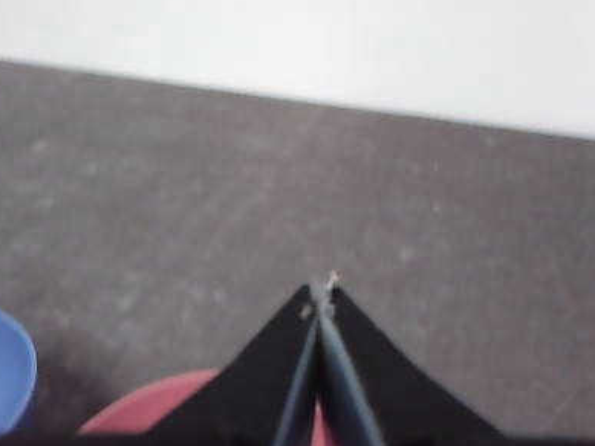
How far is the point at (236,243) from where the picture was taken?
599 mm, roughly.
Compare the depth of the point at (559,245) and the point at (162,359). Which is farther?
That's the point at (559,245).
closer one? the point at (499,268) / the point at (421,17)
The closer one is the point at (499,268).
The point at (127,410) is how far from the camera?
Somewhere near 369 mm.
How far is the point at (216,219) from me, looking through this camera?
About 629 mm.
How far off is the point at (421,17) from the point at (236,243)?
I get 347 mm.
